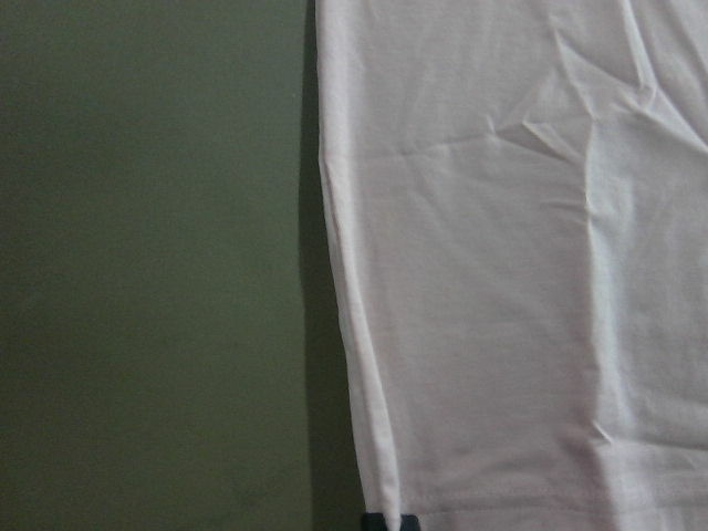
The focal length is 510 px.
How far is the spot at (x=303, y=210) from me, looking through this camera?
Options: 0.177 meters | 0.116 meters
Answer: 0.177 meters
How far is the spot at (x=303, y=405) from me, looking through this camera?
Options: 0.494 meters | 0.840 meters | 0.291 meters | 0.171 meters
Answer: 0.171 meters
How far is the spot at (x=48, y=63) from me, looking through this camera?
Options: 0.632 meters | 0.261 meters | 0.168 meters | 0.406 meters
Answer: 0.168 meters
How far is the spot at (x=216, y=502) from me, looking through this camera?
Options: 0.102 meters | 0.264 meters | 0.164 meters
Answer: 0.164 meters
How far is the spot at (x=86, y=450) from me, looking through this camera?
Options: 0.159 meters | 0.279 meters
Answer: 0.159 meters
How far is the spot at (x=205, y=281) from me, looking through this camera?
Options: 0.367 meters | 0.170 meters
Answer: 0.170 meters
